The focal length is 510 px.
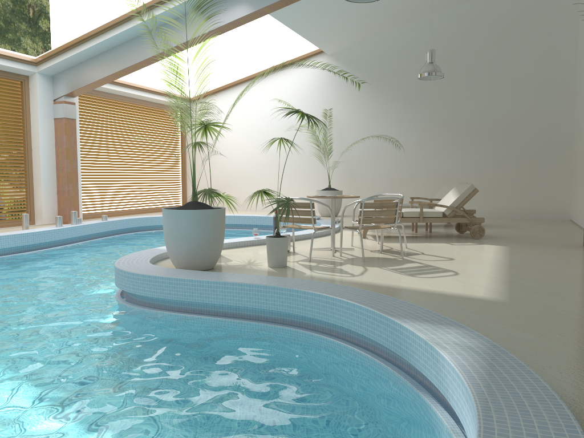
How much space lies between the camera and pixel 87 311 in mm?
4653

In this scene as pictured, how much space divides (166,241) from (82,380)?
2260 millimetres

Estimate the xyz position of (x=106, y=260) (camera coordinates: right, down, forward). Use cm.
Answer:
(-275, 61, 751)

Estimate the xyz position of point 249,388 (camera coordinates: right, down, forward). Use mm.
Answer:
(-247, 986, 2938)

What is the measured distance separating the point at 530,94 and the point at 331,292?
9662 mm

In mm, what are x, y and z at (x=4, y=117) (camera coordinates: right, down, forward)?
(-5658, -2002, 9946)

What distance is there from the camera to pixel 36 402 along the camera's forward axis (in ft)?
9.04

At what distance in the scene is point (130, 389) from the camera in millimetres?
2933

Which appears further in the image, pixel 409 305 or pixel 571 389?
pixel 409 305

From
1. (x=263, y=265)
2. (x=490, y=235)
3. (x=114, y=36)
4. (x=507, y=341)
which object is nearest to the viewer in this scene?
(x=507, y=341)

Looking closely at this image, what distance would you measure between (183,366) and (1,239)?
19.6ft

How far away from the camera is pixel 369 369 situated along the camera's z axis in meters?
3.22

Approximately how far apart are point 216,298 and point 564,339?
8.70 feet

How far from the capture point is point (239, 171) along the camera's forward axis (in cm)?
1450

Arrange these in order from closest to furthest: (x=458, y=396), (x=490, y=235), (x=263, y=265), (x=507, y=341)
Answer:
(x=458, y=396), (x=507, y=341), (x=263, y=265), (x=490, y=235)

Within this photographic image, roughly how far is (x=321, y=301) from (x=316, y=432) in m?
1.49

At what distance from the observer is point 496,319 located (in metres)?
3.44

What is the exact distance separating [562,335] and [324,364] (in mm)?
1478

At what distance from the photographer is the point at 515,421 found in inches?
72.4

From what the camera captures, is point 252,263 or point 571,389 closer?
point 571,389

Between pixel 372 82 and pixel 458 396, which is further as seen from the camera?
pixel 372 82

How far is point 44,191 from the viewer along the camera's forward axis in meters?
10.3

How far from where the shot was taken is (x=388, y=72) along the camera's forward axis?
497 inches
